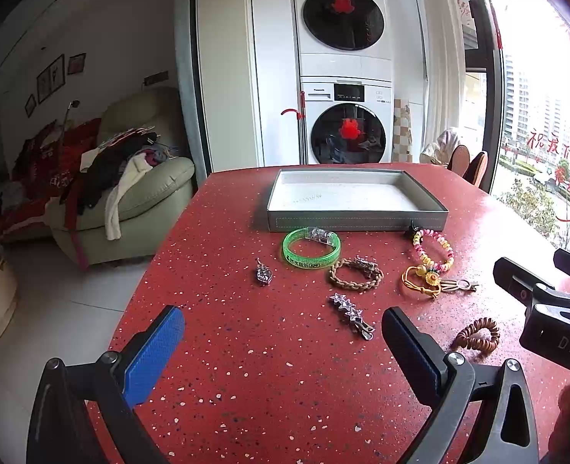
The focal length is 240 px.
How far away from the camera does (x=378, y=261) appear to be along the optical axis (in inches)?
10.94

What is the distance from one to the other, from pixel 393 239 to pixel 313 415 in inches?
10.16

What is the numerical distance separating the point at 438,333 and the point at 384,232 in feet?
0.603

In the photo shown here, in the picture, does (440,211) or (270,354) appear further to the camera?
(440,211)

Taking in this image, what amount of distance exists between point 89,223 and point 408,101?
2.061 metres

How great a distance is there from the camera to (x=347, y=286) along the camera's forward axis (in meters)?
0.240

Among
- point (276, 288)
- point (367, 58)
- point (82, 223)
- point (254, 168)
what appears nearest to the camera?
point (276, 288)

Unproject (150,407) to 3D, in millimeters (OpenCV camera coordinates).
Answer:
(-111, 144, 130)

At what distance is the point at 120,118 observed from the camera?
1282 millimetres

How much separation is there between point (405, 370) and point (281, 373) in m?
0.118

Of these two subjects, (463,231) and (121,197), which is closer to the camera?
(463,231)

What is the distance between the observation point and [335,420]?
12.7 centimetres

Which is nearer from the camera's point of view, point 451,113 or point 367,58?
point 451,113

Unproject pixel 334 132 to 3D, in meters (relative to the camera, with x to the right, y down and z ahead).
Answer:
(0.307, -0.621, 1.357)

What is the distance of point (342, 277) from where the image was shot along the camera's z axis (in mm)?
258

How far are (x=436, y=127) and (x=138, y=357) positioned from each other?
63.92 inches

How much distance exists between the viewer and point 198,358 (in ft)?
0.585

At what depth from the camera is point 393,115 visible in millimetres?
1323

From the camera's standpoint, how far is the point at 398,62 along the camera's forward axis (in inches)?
47.03

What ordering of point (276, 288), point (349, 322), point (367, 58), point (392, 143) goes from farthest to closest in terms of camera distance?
point (392, 143) > point (367, 58) > point (276, 288) > point (349, 322)

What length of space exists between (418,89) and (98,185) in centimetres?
208.2

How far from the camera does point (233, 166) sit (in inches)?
47.76

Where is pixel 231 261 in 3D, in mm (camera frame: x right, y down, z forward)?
(-69, 38, 298)
